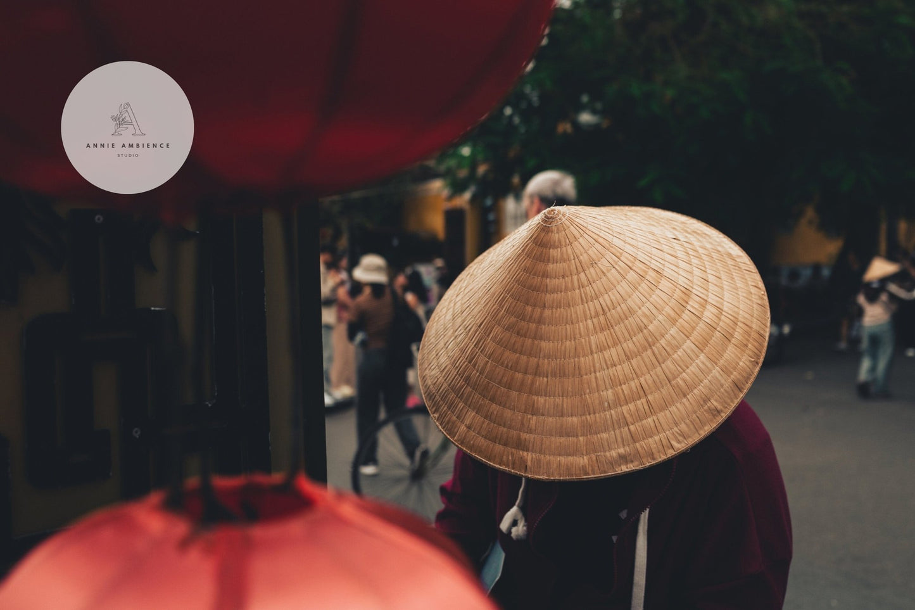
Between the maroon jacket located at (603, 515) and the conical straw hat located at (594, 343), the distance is 1.0ft.
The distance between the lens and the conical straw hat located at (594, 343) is 3.8ft.
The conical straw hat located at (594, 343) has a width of 1.4ft.
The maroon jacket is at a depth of 4.4ft.
